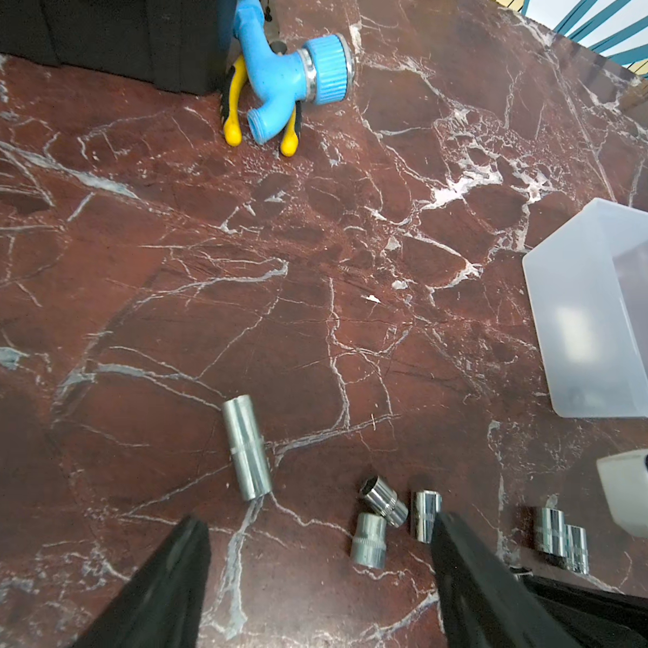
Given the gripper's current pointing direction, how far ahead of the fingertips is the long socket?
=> 75 millimeters.
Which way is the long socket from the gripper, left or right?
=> Left.
